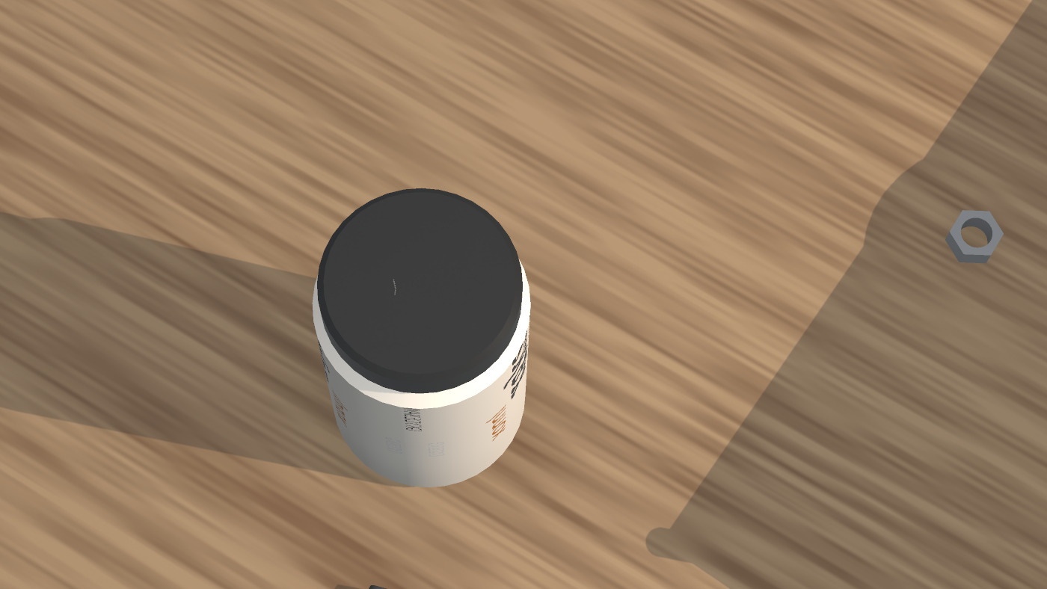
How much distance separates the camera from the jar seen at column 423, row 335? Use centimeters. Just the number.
66.2
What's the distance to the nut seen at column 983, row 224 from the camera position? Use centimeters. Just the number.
80.0
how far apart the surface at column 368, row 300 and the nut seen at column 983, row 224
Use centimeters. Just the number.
24.4
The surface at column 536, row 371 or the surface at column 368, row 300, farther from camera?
surface at column 536, row 371
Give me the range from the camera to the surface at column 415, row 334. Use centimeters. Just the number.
66.2
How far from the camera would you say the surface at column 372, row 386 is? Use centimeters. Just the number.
67.6
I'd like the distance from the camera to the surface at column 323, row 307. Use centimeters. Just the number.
66.6
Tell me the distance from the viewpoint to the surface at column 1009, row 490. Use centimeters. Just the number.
77.5
